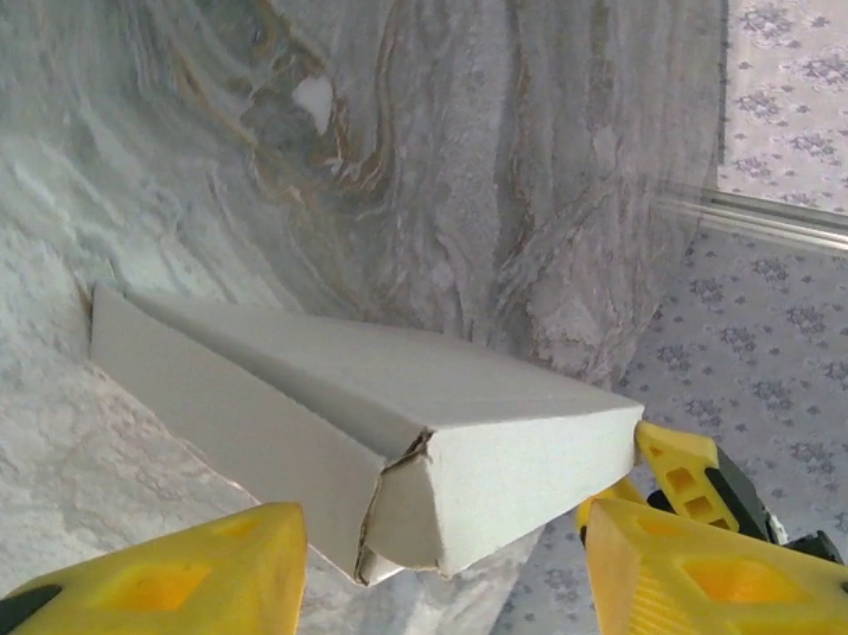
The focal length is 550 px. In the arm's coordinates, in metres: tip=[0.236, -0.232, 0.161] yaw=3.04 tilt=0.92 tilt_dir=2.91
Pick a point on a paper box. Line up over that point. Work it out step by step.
Paper box: pixel (425, 447)
Spot straight below the gripper: (344, 465)
Gap right in the image ≈ 0.010 m
Gap up in the image ≈ 0.003 m
Image right, in the arm's axes = (cos(yaw), sin(yaw)) = (cos(3.04), sin(3.04)) = (-0.995, 0.101)
Image up, in the arm's axes = (-sin(yaw), cos(yaw)) = (-0.101, -0.995)
Move = gap right × image right + gap up × image up = 0.010 × (-0.995, 0.101) + 0.003 × (-0.101, -0.995) = (-0.010, -0.002) m
Target = tip + move = (0.236, -0.232) + (-0.010, -0.002) = (0.226, -0.234) m
Distance to move = √((-0.010)² + (-0.002)²) = 0.010 m
Lined up already (within 0.02 m)? 0.010 < 0.02, so yes
